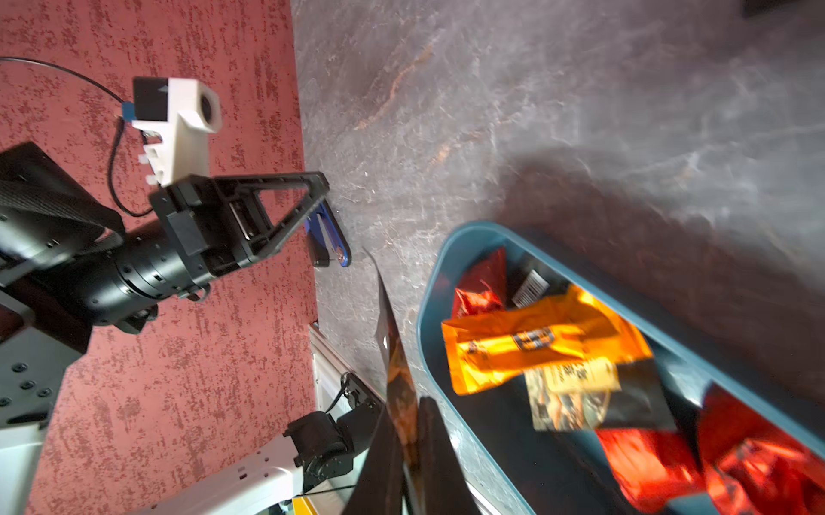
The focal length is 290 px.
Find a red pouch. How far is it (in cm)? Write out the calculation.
Pixel: (651, 458)
Endpoints: (614, 477), (687, 444)
Size in the image = sqrt((687 - 614)**2 + (477 - 444)**2) = 80 px
Actual size ~ 4.6 cm
Depth = focal length * actual size / size in the image = 290 * 4.6 / 80 = 16.7 cm
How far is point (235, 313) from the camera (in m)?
0.645
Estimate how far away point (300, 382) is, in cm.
77.8
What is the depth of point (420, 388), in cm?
41.2
